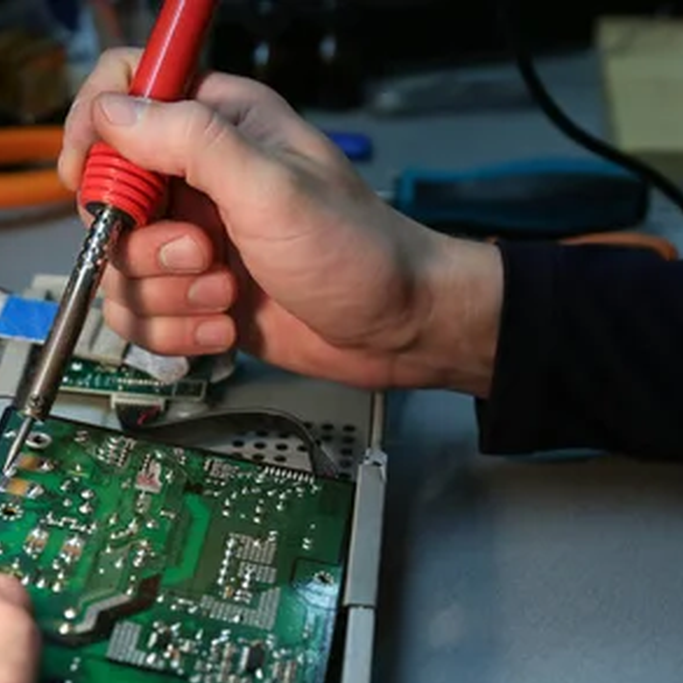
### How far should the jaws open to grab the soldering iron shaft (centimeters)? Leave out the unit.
1.0

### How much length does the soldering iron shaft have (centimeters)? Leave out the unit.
10.3

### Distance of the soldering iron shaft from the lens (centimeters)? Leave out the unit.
75.8

